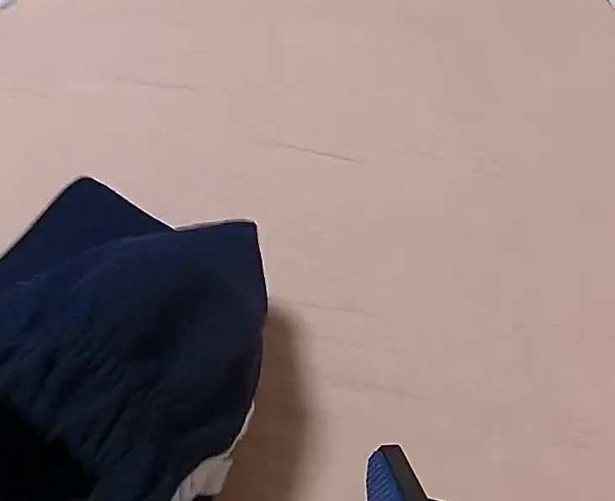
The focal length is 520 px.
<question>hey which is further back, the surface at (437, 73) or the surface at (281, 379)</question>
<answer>surface at (437, 73)</answer>
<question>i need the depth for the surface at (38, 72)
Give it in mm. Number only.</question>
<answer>285</answer>
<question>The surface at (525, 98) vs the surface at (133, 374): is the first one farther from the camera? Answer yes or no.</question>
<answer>yes</answer>
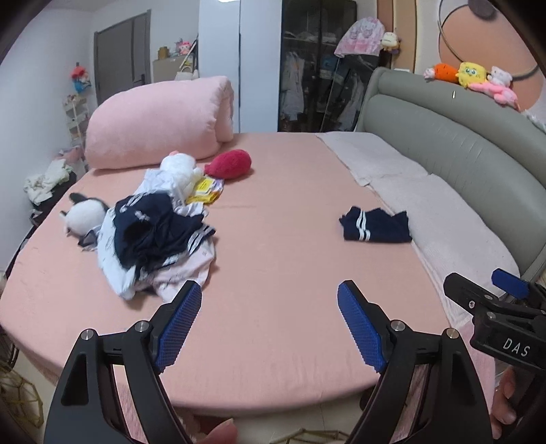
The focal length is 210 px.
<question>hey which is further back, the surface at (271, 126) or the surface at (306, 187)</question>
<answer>surface at (271, 126)</answer>
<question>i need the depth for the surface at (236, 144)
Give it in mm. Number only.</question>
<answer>1179</answer>
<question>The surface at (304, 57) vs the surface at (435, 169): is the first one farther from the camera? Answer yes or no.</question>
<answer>yes</answer>
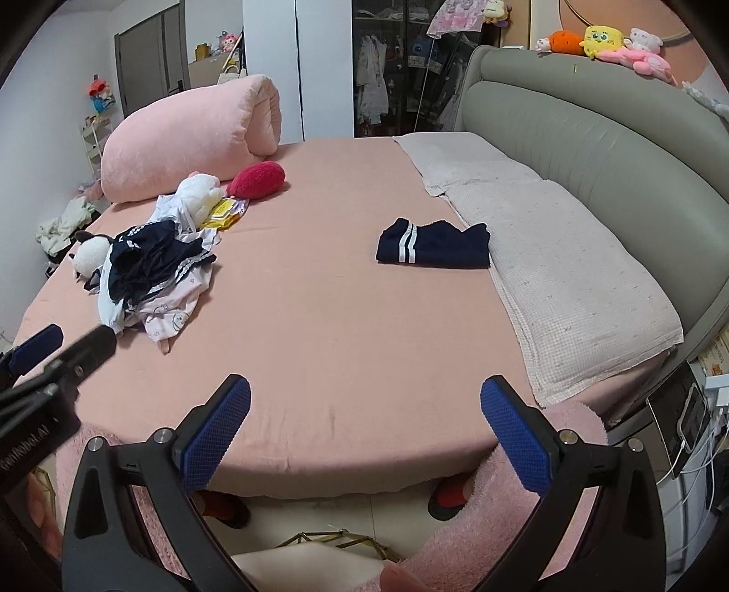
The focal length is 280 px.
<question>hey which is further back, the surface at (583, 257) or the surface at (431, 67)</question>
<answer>surface at (431, 67)</answer>
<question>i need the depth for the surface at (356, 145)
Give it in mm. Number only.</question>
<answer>1244</answer>
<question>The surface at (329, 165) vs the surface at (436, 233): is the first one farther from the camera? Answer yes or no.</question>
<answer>yes</answer>
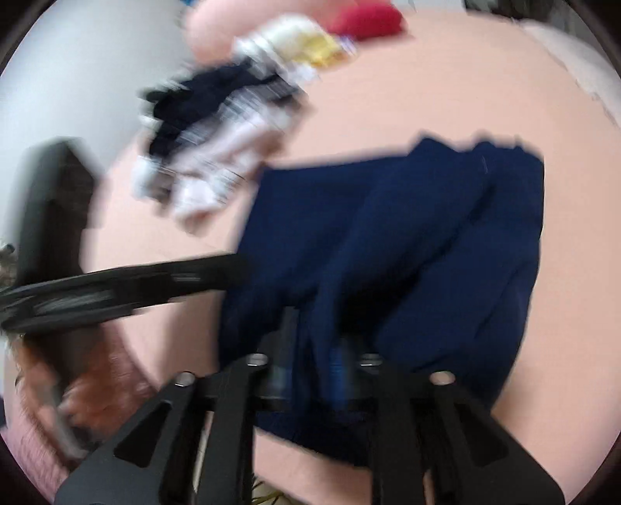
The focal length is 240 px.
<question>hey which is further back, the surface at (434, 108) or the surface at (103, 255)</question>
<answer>surface at (103, 255)</answer>
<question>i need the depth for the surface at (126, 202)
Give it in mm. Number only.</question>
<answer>441</answer>
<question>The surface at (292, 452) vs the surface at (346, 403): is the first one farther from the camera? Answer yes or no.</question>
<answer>yes</answer>
